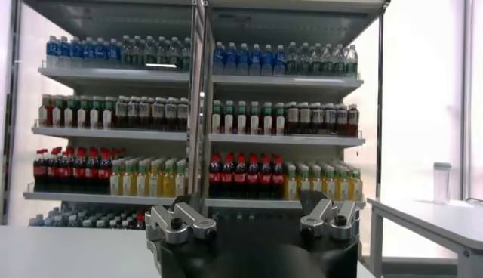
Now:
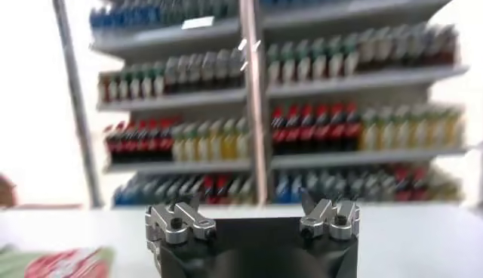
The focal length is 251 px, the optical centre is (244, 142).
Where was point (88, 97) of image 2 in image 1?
[25, 118]
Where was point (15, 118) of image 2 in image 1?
out of view
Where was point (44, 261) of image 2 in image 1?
out of view
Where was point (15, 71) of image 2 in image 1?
out of view
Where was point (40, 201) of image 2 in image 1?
out of view
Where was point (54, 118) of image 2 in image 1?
out of view
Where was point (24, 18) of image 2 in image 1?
out of view
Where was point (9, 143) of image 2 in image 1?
out of view
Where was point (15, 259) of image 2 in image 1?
out of view
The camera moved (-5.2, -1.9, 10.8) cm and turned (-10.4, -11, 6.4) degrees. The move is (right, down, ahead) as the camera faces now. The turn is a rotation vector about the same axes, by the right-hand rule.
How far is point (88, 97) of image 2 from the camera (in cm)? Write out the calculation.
Same point in image 1: (25, 118)
Lens distortion: small
Without the rotation = (25, 118) rotated by (10.4, 11, -6.4) degrees = (91, 97)
Parallax in x = 91 - 88 = 3 px, too small to triangulate
Depth by eye ≈ 180.0 cm
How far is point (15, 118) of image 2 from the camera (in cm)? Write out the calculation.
Same point in image 1: out of view, so can't triangulate
Depth by eye ≈ 214.4 cm
